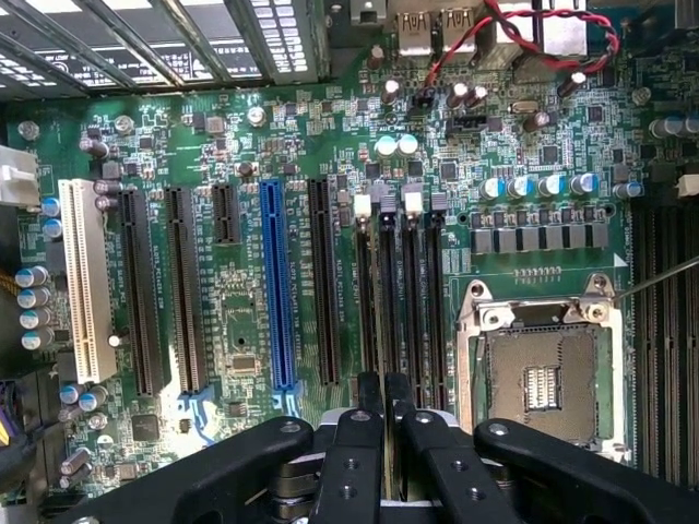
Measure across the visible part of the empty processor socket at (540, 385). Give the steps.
Physical size ~ 5.0 cm
Edge pixels: (487, 385), (594, 385)
Apparent size = 594 - 487 = 107 px
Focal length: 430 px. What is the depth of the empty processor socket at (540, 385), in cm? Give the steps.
Depth = focal length * physical size / apparent size = 430 * 5.0 / 107 = 20.1 cm
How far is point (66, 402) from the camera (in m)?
0.19
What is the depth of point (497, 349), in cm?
19.4
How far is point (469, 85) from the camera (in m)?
0.19
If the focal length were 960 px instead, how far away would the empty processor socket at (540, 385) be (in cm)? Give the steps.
Depth = focal length * physical size / apparent size = 960 * 5.0 / 107 = 44.9 cm
